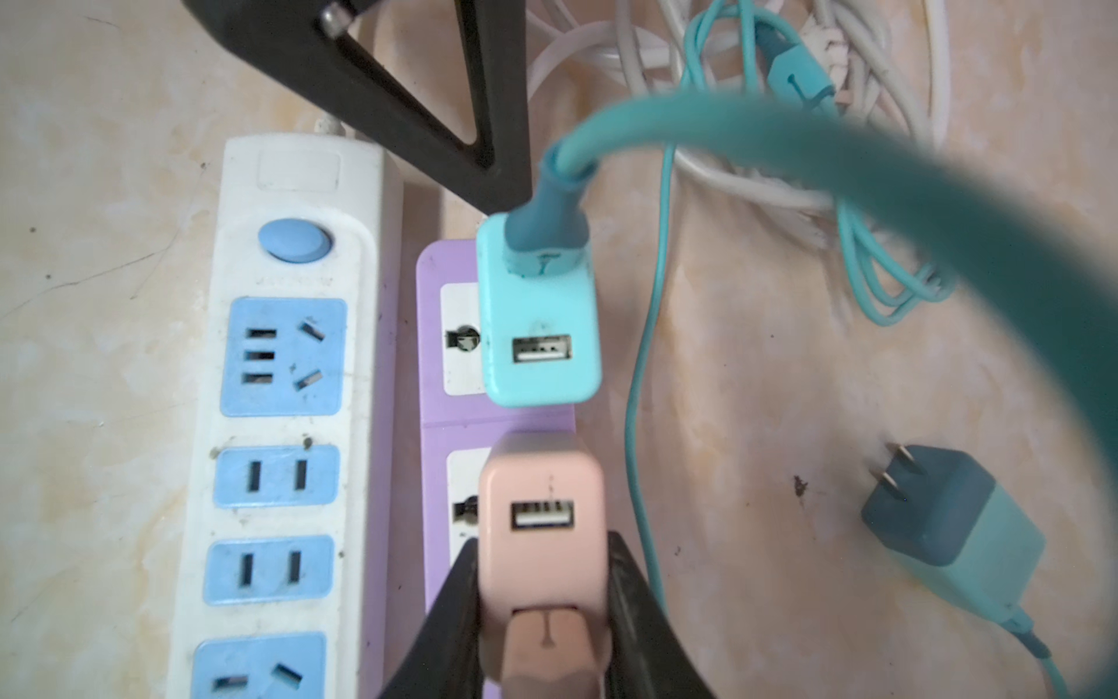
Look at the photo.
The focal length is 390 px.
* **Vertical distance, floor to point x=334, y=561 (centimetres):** 2.9
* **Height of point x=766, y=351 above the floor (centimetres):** 0.0
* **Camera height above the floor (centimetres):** 15.8
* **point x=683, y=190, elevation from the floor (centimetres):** 0.0
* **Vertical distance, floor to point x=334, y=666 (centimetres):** 2.9
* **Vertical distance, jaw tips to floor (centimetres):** 5.8
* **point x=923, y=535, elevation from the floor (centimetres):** 2.3
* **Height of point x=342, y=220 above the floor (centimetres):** 2.9
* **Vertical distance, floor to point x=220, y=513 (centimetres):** 2.9
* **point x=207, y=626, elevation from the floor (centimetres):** 2.9
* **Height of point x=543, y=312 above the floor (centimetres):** 7.7
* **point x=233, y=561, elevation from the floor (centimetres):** 2.9
